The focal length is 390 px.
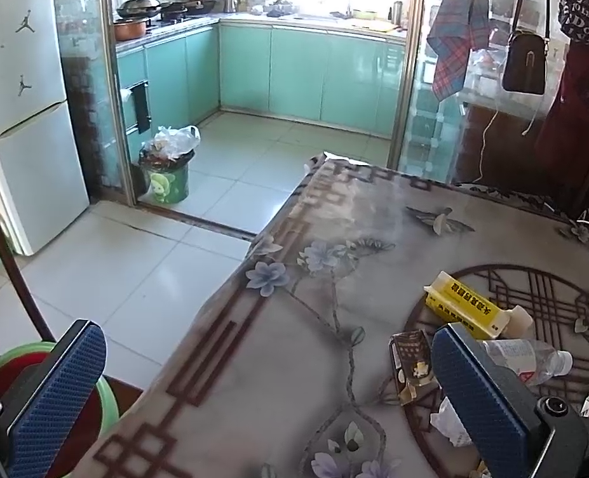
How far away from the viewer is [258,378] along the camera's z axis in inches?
16.16

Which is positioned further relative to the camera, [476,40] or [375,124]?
[375,124]

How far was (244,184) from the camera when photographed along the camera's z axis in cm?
213.5

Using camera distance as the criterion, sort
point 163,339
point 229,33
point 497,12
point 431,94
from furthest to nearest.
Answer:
point 229,33 > point 163,339 > point 431,94 > point 497,12

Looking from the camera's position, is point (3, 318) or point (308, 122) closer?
point (3, 318)

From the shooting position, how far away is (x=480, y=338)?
44.3cm

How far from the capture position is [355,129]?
9.093 ft

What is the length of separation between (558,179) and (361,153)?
156.1cm

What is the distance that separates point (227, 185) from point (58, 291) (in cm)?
107.9

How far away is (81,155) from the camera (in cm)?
183.8

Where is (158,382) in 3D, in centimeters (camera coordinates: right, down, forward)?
(-14.7, 16.2, 39.3)

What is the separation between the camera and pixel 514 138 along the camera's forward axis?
109.4 cm

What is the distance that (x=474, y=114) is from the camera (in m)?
1.132

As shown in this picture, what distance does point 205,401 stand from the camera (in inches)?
14.99

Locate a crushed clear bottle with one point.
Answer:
[525, 358]

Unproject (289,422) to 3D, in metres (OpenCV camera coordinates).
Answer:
(-0.003, 0.190, 0.371)

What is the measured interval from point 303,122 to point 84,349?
2913 millimetres

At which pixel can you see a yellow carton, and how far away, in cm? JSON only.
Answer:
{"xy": [464, 304], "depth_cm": 47.2}

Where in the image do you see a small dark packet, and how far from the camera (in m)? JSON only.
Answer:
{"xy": [413, 364], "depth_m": 0.417}

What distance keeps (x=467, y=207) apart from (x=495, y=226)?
0.073 m
